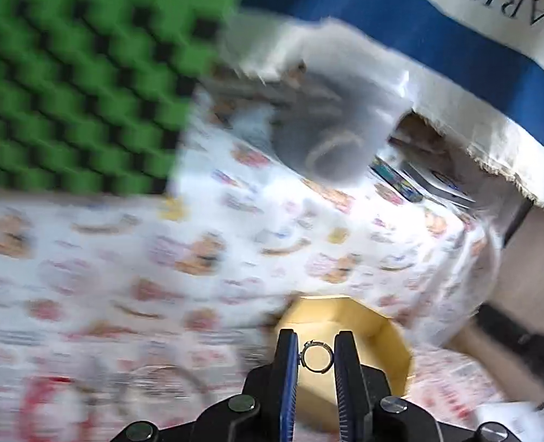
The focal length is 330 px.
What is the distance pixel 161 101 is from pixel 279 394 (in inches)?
4.78

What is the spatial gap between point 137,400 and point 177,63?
0.689 feet

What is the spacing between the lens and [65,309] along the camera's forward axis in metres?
0.206

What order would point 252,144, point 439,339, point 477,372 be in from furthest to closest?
point 439,339
point 477,372
point 252,144

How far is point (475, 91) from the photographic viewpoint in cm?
25.8

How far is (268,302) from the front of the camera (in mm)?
280

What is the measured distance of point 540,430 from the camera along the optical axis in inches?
9.42

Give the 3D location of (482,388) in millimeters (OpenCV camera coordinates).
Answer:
(266, 210, 322)

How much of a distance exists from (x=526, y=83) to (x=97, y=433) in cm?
43.5

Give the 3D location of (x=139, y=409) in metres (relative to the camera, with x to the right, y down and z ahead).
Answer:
(-0.096, 0.127, 0.191)

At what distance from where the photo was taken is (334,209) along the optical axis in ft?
0.781

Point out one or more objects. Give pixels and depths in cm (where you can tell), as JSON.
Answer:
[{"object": "red cord bracelet", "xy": [53, 412]}, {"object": "gold octagonal box", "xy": [370, 344], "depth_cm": 31.1}, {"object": "silver bangle", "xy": [156, 382]}, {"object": "small silver ring", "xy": [316, 356]}, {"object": "striped cloth", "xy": [502, 11], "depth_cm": 21.8}]

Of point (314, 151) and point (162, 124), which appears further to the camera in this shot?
point (314, 151)

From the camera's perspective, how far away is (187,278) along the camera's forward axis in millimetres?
231

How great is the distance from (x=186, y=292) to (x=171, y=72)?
0.531ft

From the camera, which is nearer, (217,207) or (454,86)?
(217,207)

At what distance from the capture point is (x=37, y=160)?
12.3cm

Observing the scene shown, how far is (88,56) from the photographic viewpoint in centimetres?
10.7
